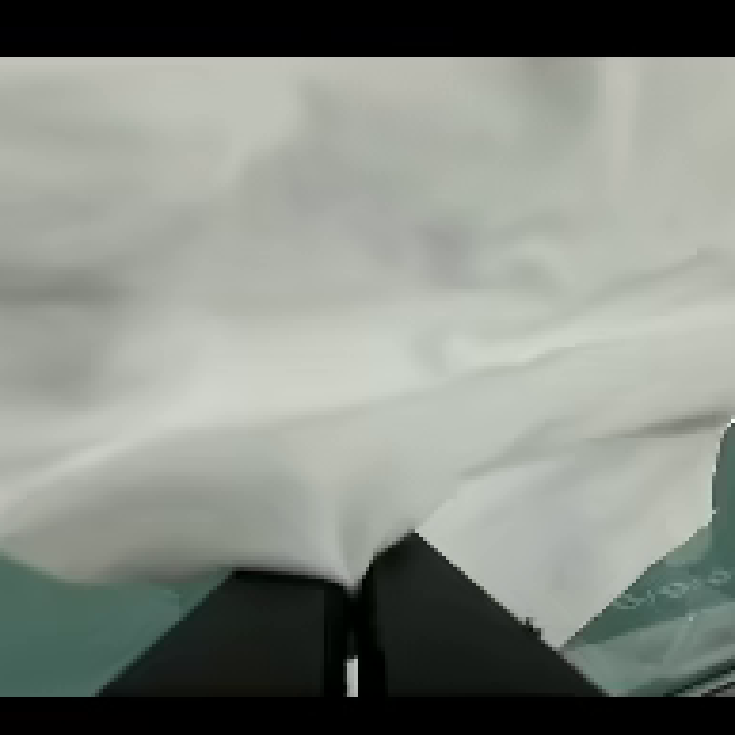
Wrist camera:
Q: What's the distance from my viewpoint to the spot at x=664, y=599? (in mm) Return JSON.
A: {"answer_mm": 383}
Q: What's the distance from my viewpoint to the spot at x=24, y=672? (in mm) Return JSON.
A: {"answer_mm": 195}
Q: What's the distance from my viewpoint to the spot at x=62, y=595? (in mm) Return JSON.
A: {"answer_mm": 192}
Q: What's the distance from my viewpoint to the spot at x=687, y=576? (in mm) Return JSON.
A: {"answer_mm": 385}
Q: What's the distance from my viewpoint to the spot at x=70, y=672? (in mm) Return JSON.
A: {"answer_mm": 204}
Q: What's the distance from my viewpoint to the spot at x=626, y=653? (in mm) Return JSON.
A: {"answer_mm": 388}
